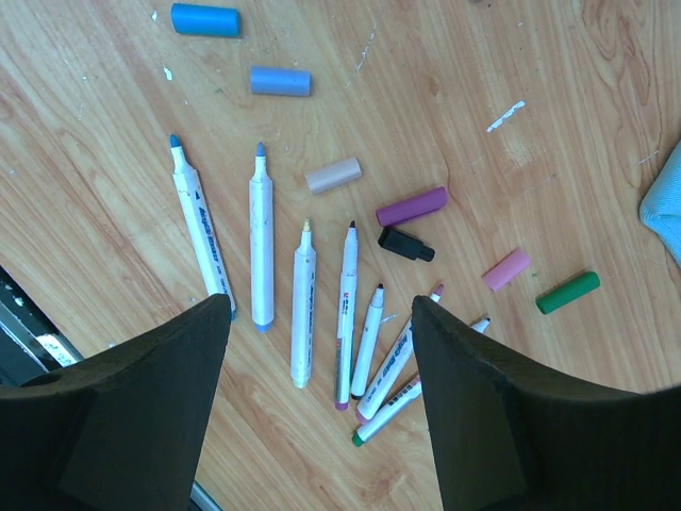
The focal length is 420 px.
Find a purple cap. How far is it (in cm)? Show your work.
Pixel: (417, 207)
Edge pixels: (377, 221), (447, 195)
Size in the image = √((447 - 377)² + (221 - 195)²) = 75 px
Real size ≈ 4.3 cm
Distance = focal length × real size / size in the image = 420 × 4.3 / 75 = 24.1 cm
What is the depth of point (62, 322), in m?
0.246
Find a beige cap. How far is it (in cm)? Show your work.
Pixel: (342, 172)
Edge pixels: (309, 185), (359, 166)
Size in the image = √((359 - 309)² + (185 - 166)²) = 53 px
Real size ≈ 2.9 cm
Distance = focal length × real size / size in the image = 420 × 2.9 / 53 = 23.0 cm
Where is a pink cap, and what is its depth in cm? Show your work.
Pixel: (502, 274)
Edge pixels: (488, 285), (526, 254)
Size in the image = √((526 - 488)² + (285 - 254)²) = 49 px
Real size ≈ 3.1 cm
Distance = focal length × real size / size in the image = 420 × 3.1 / 49 = 26.6 cm
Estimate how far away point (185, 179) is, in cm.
21.8
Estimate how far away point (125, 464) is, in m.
0.077
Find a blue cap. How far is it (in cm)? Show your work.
Pixel: (193, 20)
Edge pixels: (172, 18), (240, 22)
Size in the image = √((240 - 172)² + (22 - 18)²) = 68 px
Real size ≈ 3.1 cm
Distance = focal length × real size / size in the image = 420 × 3.1 / 68 = 19.1 cm
